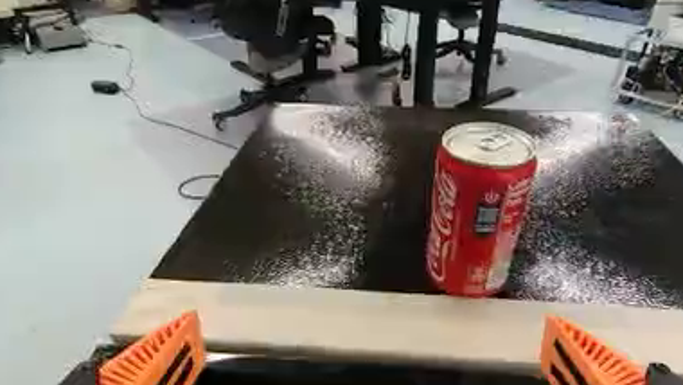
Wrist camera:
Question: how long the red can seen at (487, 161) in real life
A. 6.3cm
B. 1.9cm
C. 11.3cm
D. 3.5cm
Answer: C

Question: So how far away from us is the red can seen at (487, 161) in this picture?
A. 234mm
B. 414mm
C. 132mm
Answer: A

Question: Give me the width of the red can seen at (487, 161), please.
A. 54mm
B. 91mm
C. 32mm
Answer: A

